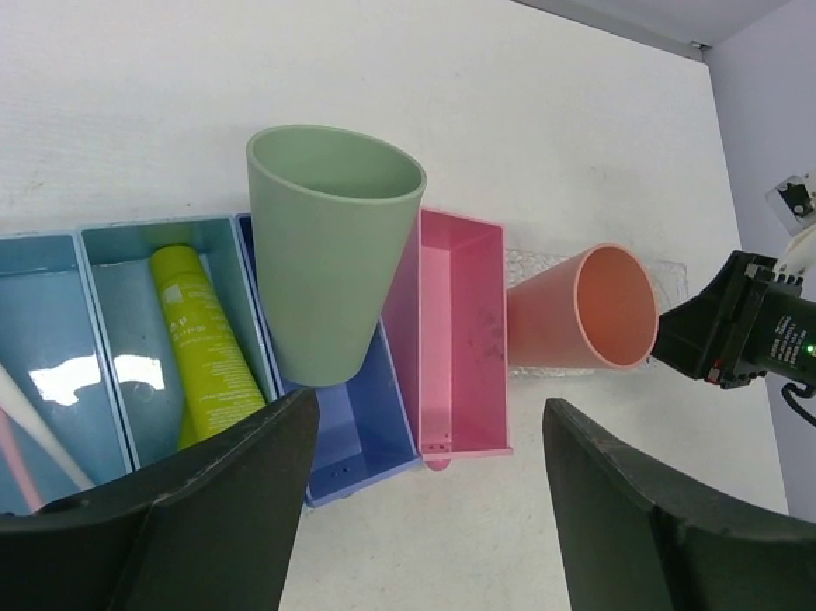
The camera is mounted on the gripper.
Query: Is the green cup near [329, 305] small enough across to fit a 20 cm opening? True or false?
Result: true
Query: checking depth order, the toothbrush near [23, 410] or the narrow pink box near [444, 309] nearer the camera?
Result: The toothbrush.
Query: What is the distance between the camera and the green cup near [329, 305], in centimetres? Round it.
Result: It's roughly 28 cm from the lens.
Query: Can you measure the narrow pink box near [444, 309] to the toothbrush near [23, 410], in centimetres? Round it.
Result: Somewhere around 28 cm.
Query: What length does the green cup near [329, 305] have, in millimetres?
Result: Roughly 140 mm.
